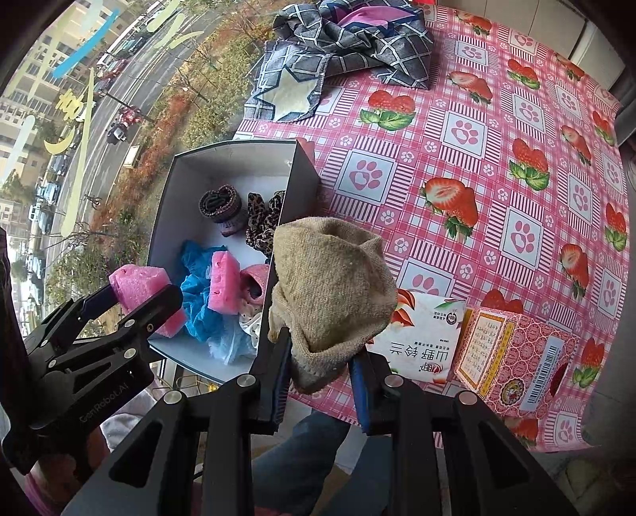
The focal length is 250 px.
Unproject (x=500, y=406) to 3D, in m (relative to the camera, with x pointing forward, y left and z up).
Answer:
(0.126, -0.135, -0.102)

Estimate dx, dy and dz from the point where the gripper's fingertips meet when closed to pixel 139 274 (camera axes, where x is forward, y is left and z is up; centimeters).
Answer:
(0.9, 12.9, 3.5)

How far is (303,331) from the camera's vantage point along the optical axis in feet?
0.321

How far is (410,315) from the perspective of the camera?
230 mm

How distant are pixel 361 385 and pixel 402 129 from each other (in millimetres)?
353

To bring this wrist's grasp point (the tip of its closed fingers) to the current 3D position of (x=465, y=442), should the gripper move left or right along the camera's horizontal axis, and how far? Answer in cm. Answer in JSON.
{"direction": "right", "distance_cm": 3.7}

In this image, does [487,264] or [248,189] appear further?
[248,189]

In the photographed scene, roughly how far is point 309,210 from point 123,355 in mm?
269

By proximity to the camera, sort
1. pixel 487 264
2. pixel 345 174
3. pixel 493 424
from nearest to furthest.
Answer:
pixel 493 424, pixel 487 264, pixel 345 174

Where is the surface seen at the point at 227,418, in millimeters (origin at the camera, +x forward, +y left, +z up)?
(55, 26, -41)

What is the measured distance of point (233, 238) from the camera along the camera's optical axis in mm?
357

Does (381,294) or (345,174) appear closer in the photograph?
(381,294)

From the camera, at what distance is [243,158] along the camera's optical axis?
0.301m

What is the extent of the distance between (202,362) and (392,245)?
0.291m

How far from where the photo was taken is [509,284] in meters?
0.256

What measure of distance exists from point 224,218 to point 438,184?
0.295 meters

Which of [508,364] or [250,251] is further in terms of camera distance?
[250,251]

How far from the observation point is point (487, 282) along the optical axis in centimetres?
26.5

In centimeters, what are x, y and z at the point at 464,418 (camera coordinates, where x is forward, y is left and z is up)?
(5.2, -4.1, -4.2)

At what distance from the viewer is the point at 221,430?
0.165 ft

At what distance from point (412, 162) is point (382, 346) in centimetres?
24.5

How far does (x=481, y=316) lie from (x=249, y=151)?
0.331m

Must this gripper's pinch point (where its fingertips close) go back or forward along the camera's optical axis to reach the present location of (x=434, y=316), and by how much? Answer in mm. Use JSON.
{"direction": "forward", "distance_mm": 96}

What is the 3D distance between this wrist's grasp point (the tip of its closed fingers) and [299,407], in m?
0.859

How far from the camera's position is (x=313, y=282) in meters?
0.098

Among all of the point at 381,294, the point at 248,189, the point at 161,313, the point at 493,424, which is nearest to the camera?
the point at 493,424

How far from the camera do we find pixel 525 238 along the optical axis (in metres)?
0.251
